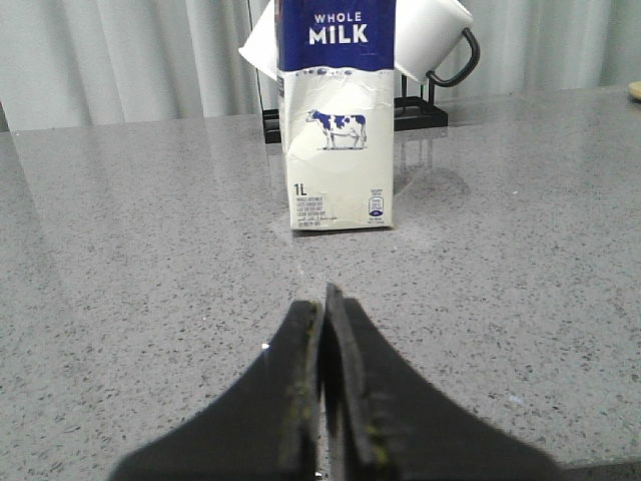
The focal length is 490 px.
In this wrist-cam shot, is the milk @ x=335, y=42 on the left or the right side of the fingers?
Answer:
Right.
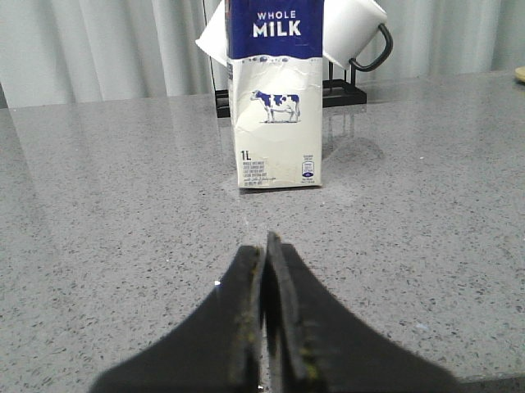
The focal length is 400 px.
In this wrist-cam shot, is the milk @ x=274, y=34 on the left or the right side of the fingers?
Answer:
Right.
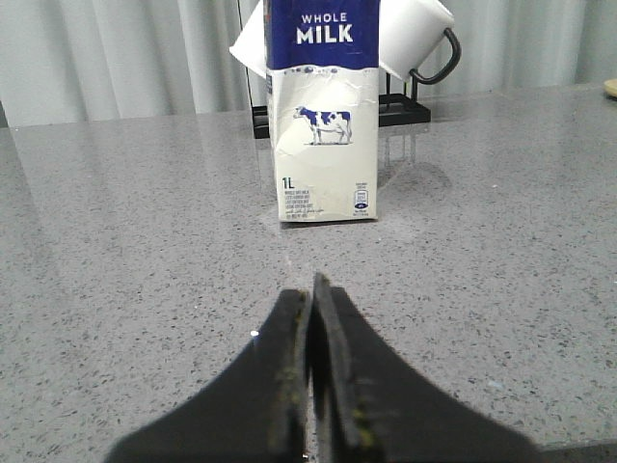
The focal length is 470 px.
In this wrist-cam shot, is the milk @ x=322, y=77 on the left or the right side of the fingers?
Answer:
Right.
